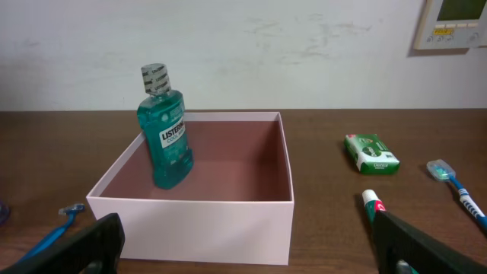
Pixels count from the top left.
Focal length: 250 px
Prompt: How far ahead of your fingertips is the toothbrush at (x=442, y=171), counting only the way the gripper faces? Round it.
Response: 24 centimetres

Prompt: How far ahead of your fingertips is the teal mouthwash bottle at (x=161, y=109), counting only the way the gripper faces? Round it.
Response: 23 centimetres

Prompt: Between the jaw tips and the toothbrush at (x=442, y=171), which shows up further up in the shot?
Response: the toothbrush at (x=442, y=171)

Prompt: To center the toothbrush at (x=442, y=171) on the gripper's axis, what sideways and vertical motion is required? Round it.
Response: 30 centimetres right / 13 centimetres down

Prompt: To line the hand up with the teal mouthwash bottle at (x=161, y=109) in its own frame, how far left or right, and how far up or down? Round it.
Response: 10 centimetres left / 3 centimetres down

